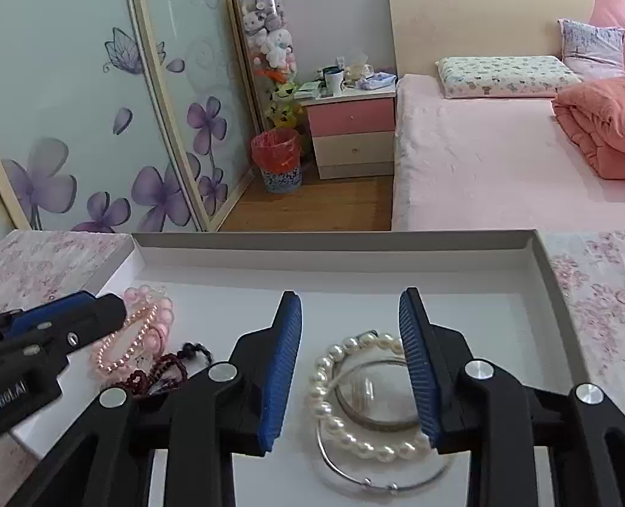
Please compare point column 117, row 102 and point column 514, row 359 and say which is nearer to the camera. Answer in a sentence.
Point column 514, row 359 is closest.

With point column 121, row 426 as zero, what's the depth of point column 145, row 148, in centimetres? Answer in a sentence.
It's 125.2cm farther away.

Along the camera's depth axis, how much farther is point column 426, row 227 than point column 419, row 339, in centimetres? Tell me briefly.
Approximately 71.0cm.

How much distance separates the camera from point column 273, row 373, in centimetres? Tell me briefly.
8.2cm, roughly.

